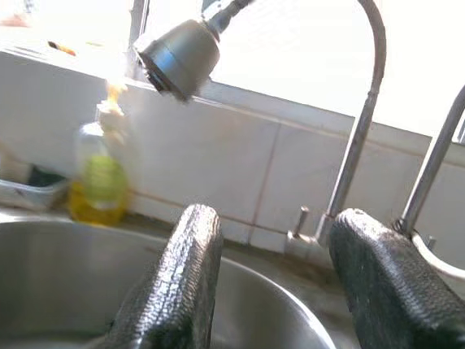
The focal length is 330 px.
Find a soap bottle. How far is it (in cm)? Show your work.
Location: (98, 186)
Edges: (95, 224), (110, 81)
Size in pixels = √((110 − 95)² + (224 − 81)²) = 144 px
Physical size ≈ 18.9 cm
Depth = focal length × physical size / size in pixels = 330 × 18.9 / 144 = 43.3 cm
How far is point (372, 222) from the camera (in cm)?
8.9
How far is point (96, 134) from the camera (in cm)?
42.8
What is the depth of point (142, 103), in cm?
47.1
